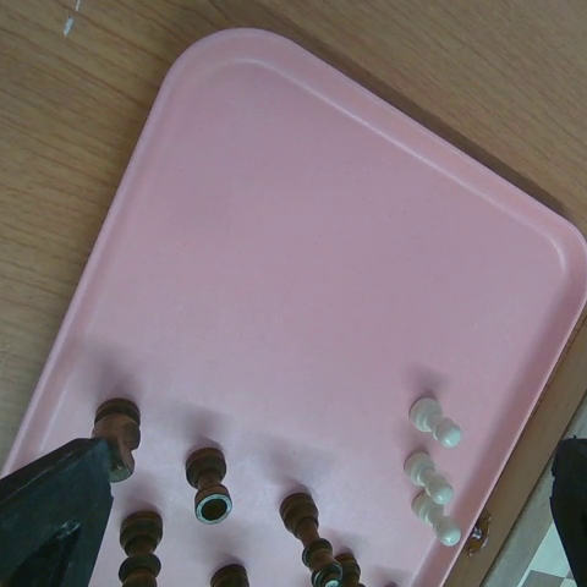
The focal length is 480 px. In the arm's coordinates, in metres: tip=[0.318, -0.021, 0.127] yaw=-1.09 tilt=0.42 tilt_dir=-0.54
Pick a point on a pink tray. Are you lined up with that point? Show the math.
Pink tray: at (303, 263)
Where the gripper would land: (236, 324)
Gap right in the picture ≈ 0.029 m
Gap up in the picture ≈ 0.023 m
Picture right, in the arm's axes = (cos(yaw), sin(yaw)) = (cos(-1.09), sin(-1.09)) = (0.462, -0.887)
Picture up, in the arm's axes = (-sin(yaw), cos(yaw)) = (0.887, 0.462)
Move = gap right × picture right + gap up × picture up = 0.029 × (0.462, -0.887) + 0.023 × (0.887, 0.462) = (0.034, -0.015) m
New position = tip + move = (0.318, -0.021) + (0.034, -0.015) = (0.352, -0.036) m
Distance to move = √(0.034² + (-0.015)²) = 0.037 m
Lined up (within 0.02 m)? 0.037 ≥ 0.02, so no
